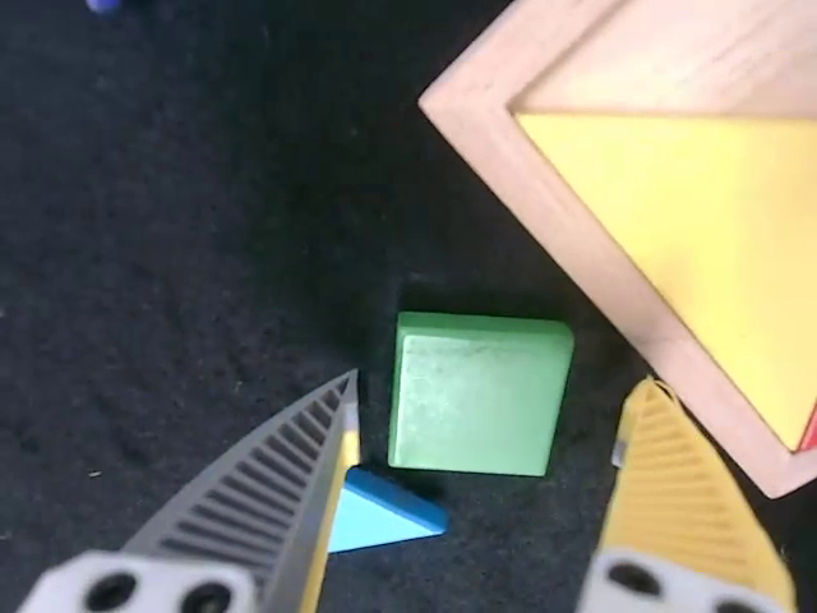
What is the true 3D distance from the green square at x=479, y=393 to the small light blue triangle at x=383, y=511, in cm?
3.6 cm.
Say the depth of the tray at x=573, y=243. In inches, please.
4.3 in.
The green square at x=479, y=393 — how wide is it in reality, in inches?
1.4 in.
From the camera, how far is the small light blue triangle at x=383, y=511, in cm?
13.1 cm.
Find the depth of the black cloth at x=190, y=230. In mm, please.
113 mm.
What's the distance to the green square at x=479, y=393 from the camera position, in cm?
12.0 cm.
